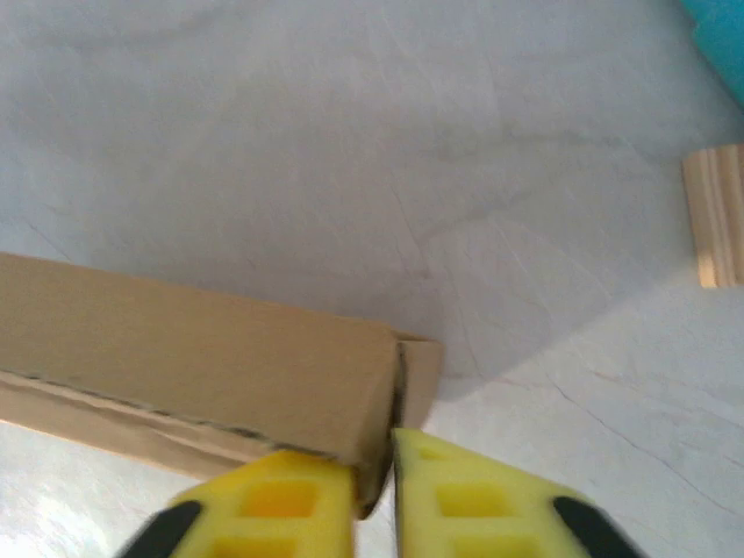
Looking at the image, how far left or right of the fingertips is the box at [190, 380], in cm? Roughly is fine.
4 cm left.
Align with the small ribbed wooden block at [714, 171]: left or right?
Right.
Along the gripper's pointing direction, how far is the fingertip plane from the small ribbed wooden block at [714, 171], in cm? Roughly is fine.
Roughly 13 cm.
